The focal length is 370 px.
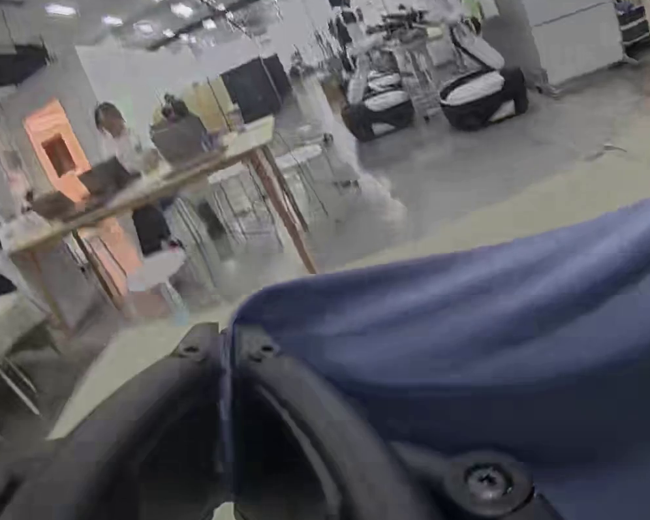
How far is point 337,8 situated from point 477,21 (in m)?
1.353

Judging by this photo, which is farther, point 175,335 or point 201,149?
point 201,149

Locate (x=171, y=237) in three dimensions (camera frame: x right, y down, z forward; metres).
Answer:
(-1.032, -0.129, 2.383)

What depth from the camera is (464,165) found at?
7.675ft

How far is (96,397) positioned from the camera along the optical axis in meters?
0.809

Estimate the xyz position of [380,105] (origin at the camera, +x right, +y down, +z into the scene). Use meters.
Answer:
(0.583, -1.424, 3.340)

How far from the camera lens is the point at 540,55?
247.0cm

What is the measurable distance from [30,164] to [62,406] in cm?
678.8

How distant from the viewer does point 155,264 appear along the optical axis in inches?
60.86

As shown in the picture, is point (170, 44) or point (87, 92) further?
point (170, 44)

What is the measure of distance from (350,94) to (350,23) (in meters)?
0.705

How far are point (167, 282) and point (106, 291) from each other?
5.139 ft

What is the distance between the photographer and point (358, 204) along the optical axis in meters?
2.511

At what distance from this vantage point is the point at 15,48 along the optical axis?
3.888 m

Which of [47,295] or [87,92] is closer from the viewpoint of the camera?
[47,295]

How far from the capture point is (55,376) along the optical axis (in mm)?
1761

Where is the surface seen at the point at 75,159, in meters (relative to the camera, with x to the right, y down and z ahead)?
(-4.845, -1.825, 5.915)

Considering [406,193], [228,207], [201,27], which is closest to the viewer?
[406,193]

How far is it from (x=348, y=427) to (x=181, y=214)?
2.925m

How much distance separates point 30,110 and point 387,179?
7.003m

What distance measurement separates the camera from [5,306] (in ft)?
4.409

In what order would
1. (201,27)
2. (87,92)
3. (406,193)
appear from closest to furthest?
(406,193)
(87,92)
(201,27)

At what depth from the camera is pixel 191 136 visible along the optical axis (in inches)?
70.89
